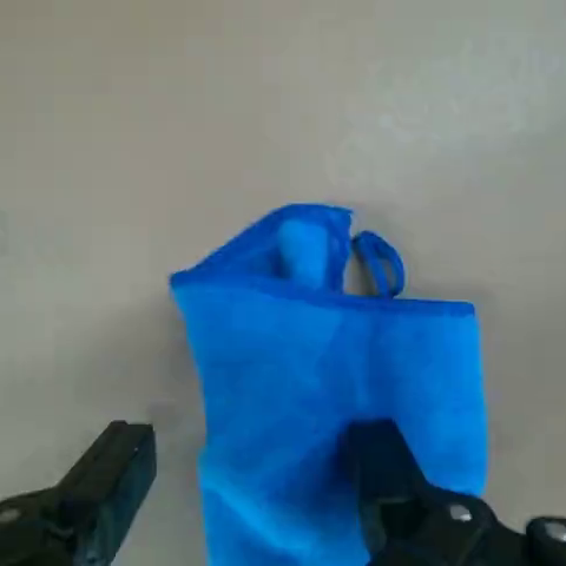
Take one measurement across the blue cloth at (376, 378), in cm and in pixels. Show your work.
Physical size ≈ 9.2 cm
Edges: (204, 401), (481, 365)
Size in pixels = √((481 − 204)² + (401 − 365)²) = 279 px
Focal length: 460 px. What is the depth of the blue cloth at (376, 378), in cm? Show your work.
Distance = focal length × physical size ÷ size in pixels = 460 × 9.2 ÷ 279 = 15.2 cm
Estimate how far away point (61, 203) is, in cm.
19.3
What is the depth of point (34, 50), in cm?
18.8
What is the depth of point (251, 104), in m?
0.183
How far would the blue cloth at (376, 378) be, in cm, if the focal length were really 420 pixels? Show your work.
Distance = focal length × physical size ÷ size in pixels = 420 × 9.2 ÷ 279 = 13.8 cm
